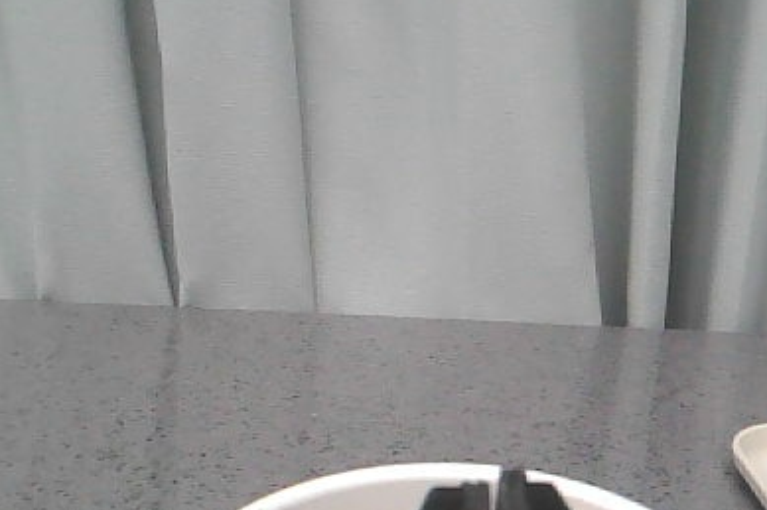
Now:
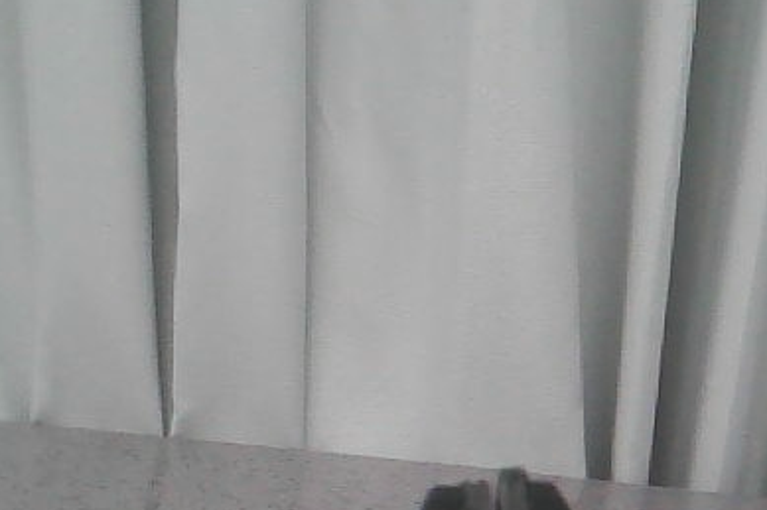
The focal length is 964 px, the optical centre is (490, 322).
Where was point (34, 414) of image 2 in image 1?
[41, 291]
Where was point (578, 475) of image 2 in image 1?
[594, 323]
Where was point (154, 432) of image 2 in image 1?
[163, 302]
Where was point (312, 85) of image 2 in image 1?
out of view
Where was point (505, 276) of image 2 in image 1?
[508, 121]
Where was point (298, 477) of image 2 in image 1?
[311, 339]
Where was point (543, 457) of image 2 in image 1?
[557, 308]
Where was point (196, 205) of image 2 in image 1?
[179, 64]
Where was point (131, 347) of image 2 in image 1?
[130, 218]
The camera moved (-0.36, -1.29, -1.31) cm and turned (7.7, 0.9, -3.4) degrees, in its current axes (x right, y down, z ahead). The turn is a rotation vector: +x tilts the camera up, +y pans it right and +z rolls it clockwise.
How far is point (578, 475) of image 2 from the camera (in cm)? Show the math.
Match in image 1: (594, 323)
Lens distortion: small
With the camera's turn undone = (594, 323) rotated by (-7.7, -0.9, 3.4) degrees = (576, 459)
Parallax in y = 459 - 475 = -16 px
Pixels from centre = 459 - 322 = 137 px
Depth = (focal length · move down - pixels from centre · move ahead) / parallax = (964 · (-1.29) - 137 · (-1.31)) / (-16) = (-1243.56 - (-179.47)) / (-16) = -1064.09 / (-16) = 66.5 cm
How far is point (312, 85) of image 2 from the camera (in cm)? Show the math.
Match in image 1: out of view, so can't triangulate
Depth ≈ 61.8 cm
